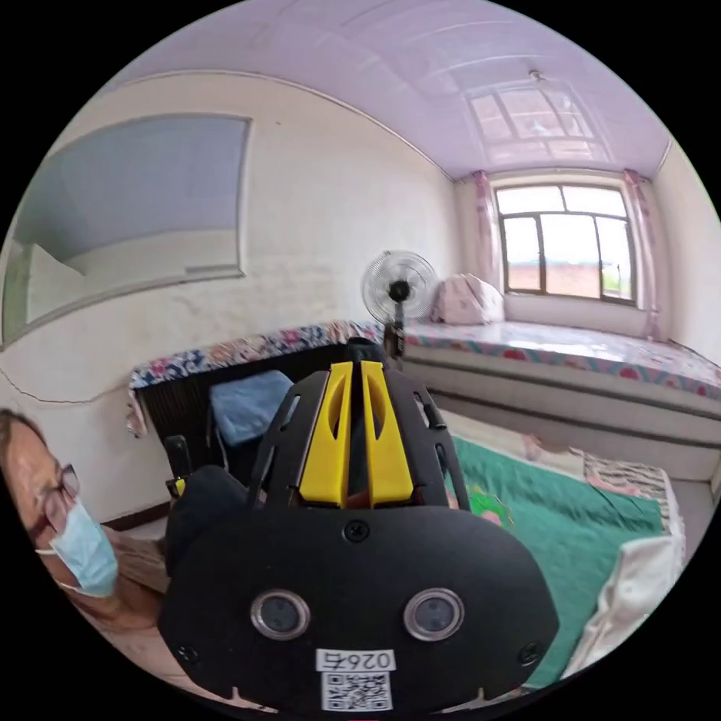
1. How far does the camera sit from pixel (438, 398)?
Roughly 1.77 m from the viewpoint.
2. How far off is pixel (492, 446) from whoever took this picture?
It's roughly 0.90 m from the lens.
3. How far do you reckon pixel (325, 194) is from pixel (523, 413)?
2.31 m or so.
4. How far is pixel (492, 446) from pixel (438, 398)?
About 0.88 m, straight-line.
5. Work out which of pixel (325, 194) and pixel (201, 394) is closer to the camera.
Pretty sure it's pixel (201, 394).
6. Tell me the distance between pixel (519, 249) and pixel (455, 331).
2.30 m
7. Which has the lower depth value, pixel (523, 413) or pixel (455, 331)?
Pixel (523, 413).
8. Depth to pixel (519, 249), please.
Its depth is about 2.59 m.
